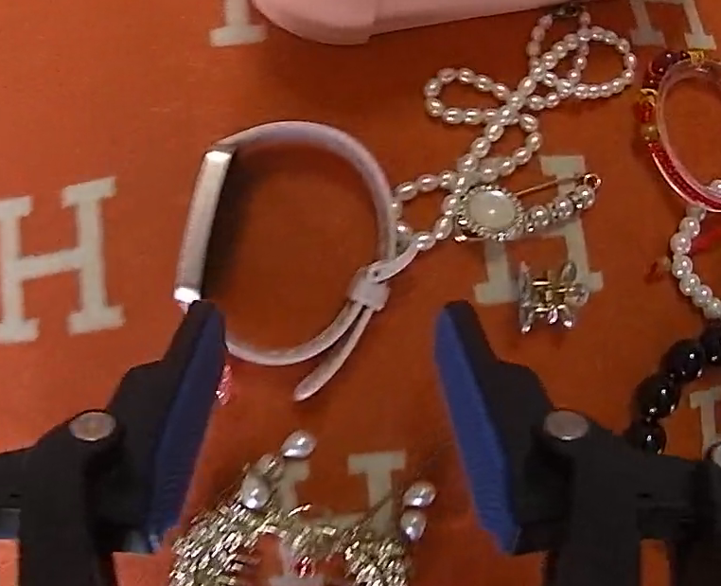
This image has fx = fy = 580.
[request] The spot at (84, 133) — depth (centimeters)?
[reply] 15.9cm.
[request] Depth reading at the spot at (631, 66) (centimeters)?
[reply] 17.8cm.
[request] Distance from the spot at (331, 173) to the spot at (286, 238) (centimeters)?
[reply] 2.3cm.
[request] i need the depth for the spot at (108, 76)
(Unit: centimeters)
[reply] 16.0cm.
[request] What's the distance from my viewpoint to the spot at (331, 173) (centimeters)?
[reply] 16.8cm.
